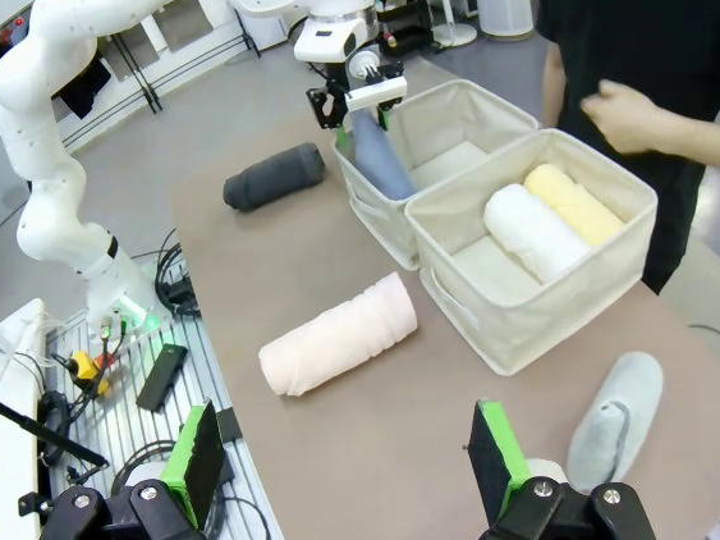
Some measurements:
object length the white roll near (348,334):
8.3 inches
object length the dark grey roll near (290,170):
8.1 inches
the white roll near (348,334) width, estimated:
3.2 inches
